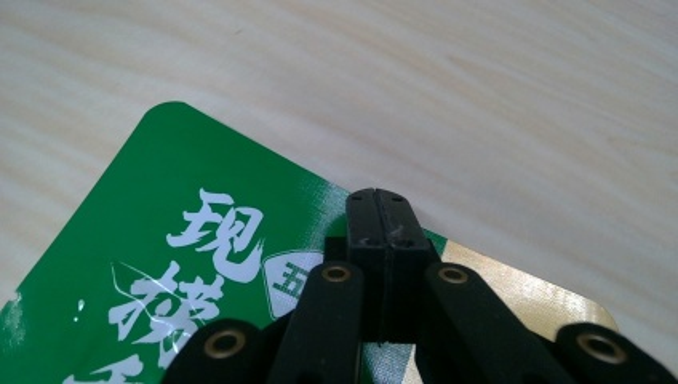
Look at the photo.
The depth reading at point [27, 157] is 0.11 meters.
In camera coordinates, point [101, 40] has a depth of 0.13 meters.
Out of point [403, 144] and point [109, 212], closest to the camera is point [109, 212].
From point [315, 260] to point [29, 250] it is 0.09 meters.
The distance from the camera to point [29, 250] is 0.10 meters.
